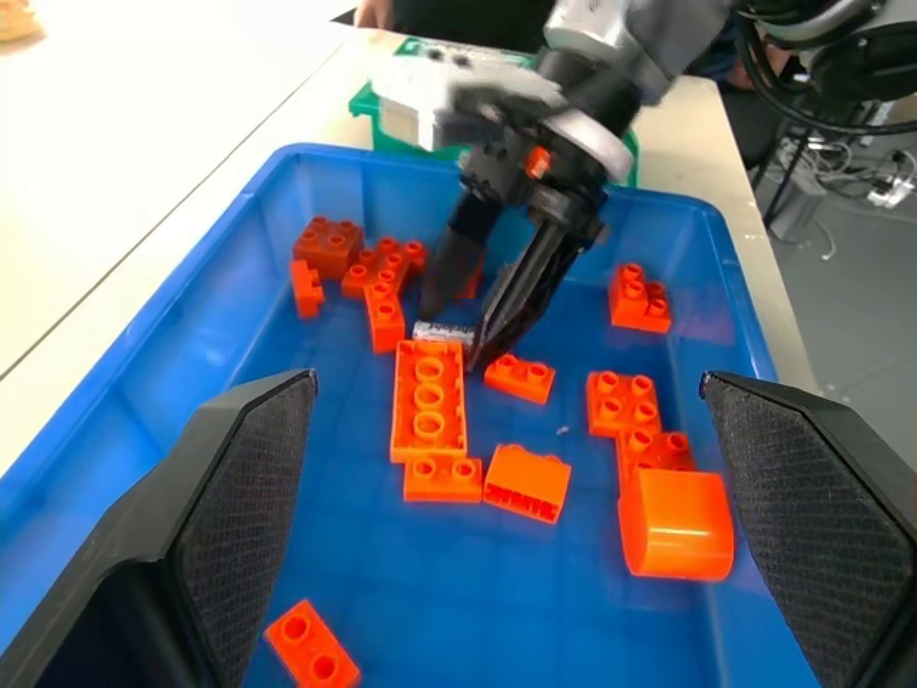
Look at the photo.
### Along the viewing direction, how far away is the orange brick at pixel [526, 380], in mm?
261

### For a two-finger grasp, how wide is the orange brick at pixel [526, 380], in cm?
1.7

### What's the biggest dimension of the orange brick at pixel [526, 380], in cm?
3.0

